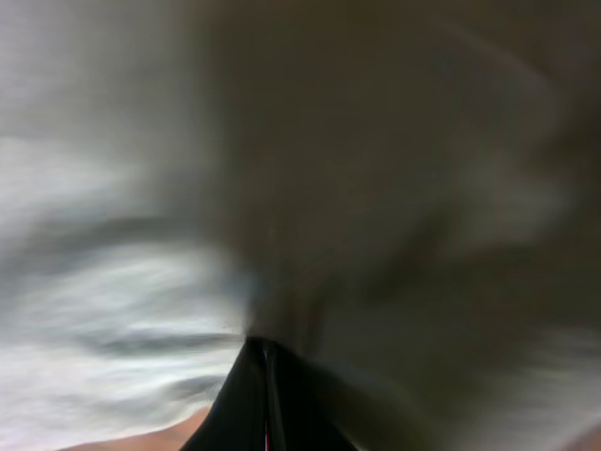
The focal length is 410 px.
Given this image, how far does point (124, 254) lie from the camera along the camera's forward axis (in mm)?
87

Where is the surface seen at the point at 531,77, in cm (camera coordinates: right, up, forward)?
(3.9, 2.5, 7.3)

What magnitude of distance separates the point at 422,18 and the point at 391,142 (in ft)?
0.069

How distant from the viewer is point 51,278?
3.50 inches

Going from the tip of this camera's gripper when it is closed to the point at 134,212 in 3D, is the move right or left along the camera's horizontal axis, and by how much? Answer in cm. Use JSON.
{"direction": "left", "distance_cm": 2.6}

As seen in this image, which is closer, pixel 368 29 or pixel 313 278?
pixel 368 29

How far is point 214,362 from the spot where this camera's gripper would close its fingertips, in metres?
0.014

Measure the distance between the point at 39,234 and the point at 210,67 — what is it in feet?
0.175

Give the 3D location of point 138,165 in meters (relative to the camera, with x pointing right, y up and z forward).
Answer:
(-0.032, 0.012, 0.077)

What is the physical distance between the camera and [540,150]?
82 millimetres

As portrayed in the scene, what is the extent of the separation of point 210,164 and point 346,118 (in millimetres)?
27

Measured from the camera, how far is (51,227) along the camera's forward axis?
0.273 ft

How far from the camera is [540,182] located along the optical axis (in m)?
0.085

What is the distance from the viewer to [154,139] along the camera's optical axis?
75 millimetres

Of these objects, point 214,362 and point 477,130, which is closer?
point 477,130

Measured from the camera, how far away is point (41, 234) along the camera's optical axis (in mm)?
84

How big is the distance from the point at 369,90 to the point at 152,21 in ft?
0.126

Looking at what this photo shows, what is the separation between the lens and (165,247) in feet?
0.285

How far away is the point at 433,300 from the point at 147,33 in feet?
0.265

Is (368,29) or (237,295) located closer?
(368,29)

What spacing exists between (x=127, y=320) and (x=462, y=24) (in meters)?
0.091

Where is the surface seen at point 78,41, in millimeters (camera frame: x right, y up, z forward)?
(-37, 31, 64)

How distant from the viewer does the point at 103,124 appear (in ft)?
0.238

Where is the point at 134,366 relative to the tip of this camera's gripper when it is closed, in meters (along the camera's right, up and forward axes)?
(-0.034, -0.002, 0.006)
